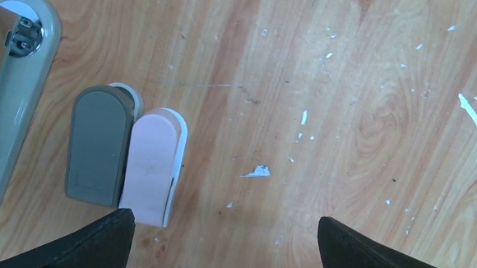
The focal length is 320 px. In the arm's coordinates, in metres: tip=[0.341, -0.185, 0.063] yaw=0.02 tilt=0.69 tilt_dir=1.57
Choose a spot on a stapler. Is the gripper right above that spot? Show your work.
Stapler: at (9, 29)
Going straight down, the gripper lands at: (223, 194)
Offset right in the picture ≈ -0.106 m
Offset up in the picture ≈ 0.087 m
Picture right, in the arm's axes = (cos(yaw), sin(yaw)) = (cos(0.02), sin(0.02)) = (1.000, 0.020)
Picture up, in the arm's axes = (-sin(yaw), cos(yaw)) = (-0.020, 1.000)
Move = offset right × picture right + offset up × picture up = -0.106 × (1.000, 0.020) + 0.087 × (-0.020, 1.000) = (-0.108, 0.085) m
Target = tip + move = (0.341, -0.185) + (-0.108, 0.085) = (0.233, -0.100) m
Length of the move = √((-0.108)² + 0.085²) = 0.137 m
Lined up (within 0.02 m)? 0.137 ≥ 0.02, so no
